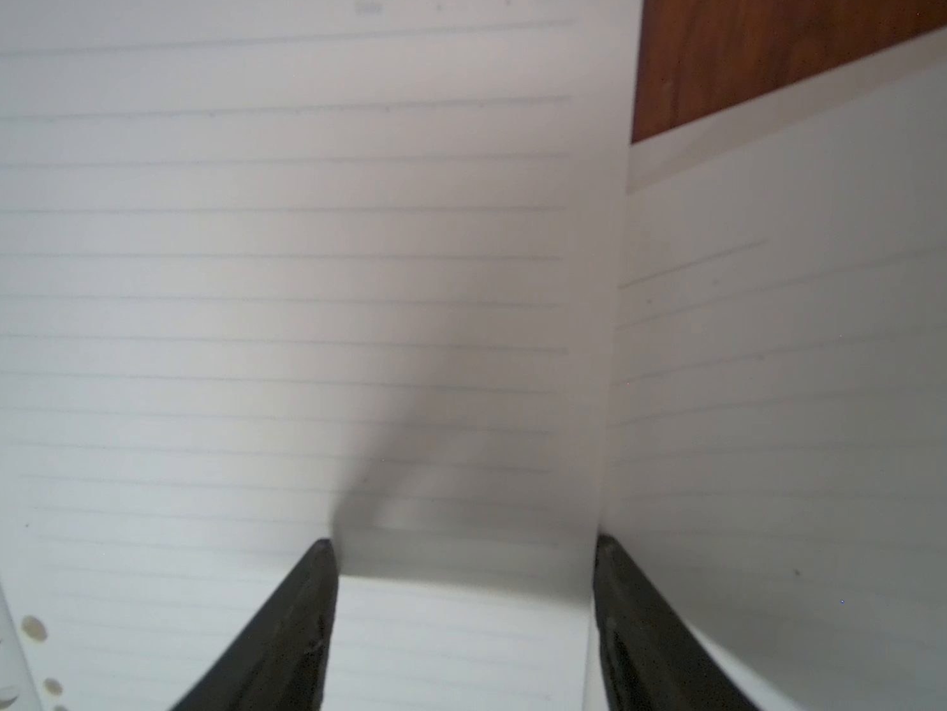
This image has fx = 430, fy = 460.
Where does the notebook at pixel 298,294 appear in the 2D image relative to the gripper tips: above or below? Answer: above
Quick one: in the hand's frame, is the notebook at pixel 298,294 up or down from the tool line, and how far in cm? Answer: up by 5.6
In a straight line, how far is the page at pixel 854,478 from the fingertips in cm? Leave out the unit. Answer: 7.9
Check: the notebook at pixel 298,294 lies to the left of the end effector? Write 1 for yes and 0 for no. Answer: 1
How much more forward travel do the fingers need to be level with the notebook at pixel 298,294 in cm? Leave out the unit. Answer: 1.3
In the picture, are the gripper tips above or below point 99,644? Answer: above
